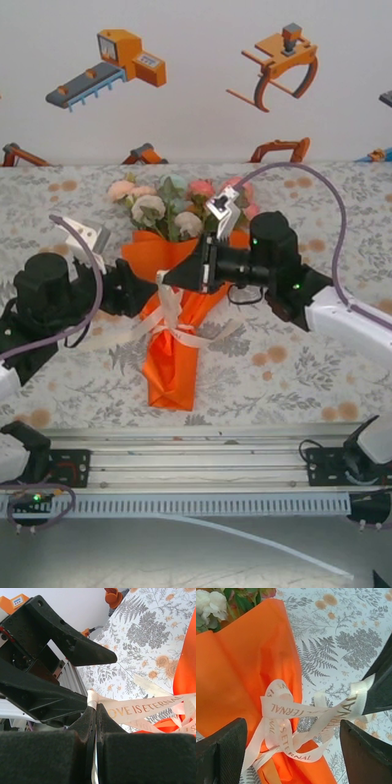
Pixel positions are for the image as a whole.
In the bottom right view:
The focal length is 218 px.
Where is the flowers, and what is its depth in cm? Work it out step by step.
Pixel: (207, 604)
Edge pixels: (206, 591), (206, 624)
Span in pixels = 624 − 591 = 33 px
True span ≈ 6.1 cm
Depth = focal length × true span / span in pixels = 218 × 6.1 / 33 = 40.3 cm
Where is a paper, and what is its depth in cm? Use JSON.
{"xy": [221, 679], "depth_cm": 28.2}
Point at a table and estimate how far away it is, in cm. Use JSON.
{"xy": [354, 640], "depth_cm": 52.8}
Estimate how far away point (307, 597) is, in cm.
53.4
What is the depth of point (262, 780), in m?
0.30
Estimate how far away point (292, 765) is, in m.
0.32
